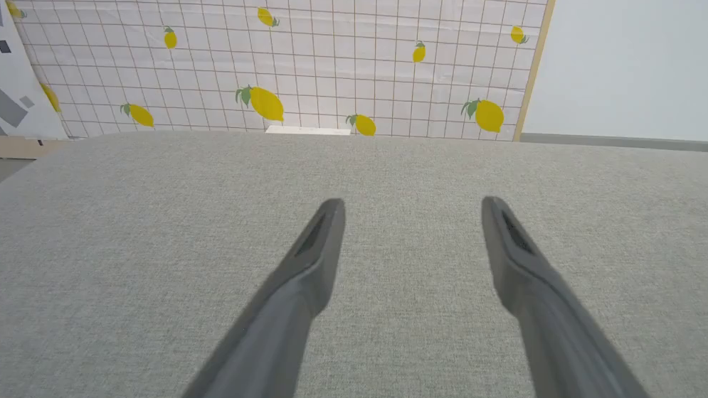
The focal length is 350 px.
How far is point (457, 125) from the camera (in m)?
0.95
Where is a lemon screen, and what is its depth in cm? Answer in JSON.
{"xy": [299, 47], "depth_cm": 83.4}
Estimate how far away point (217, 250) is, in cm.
24.5
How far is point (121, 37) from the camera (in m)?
0.81
